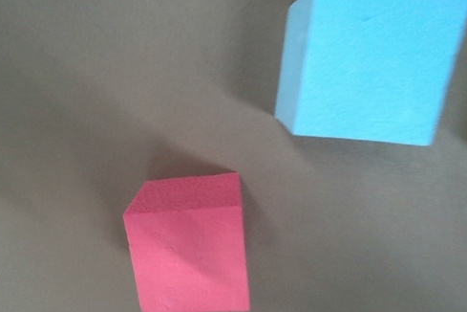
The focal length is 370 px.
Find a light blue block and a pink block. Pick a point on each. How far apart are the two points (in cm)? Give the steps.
Light blue block: pixel (371, 52), depth ≈ 14.8 cm
Pink block: pixel (183, 221), depth ≈ 18.4 cm
Gap across the image ≈ 10.3 cm
Depth gap = 18.4 - 14.8 = 3.6 cm
Straight-line distance = sqrt(gap across the image^2 + depth gap^2) = sqrt(10.3^2 + 3.6^2) = 10.9 cm
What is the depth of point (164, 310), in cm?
20.4
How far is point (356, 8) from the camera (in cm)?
14.3
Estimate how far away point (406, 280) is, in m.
0.250
